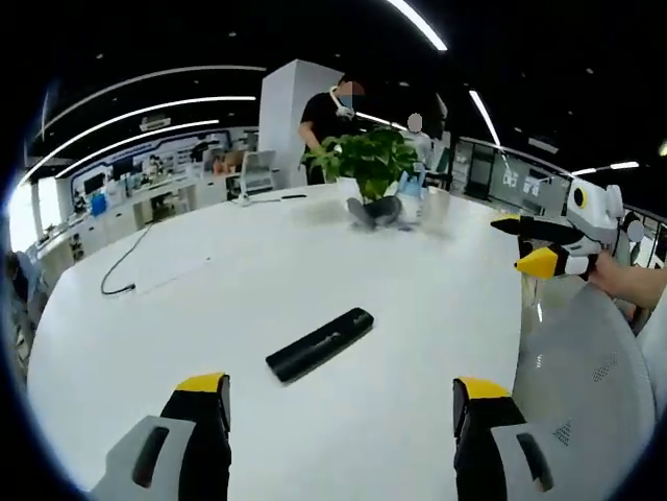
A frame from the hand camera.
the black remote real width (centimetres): 3.9
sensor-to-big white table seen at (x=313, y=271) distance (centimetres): 41.1
